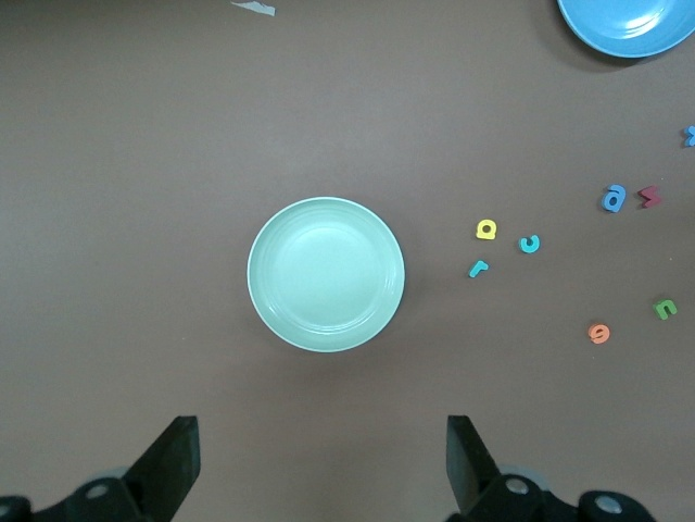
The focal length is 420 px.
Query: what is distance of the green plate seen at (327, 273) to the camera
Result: 549 millimetres or so.
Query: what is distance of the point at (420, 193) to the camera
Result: 543 millimetres or so.
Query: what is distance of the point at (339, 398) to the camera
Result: 577 millimetres or so.
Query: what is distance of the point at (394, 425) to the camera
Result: 583 millimetres or so.
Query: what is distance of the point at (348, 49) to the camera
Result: 518 millimetres or so.
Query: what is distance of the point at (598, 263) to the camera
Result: 558 millimetres or so.
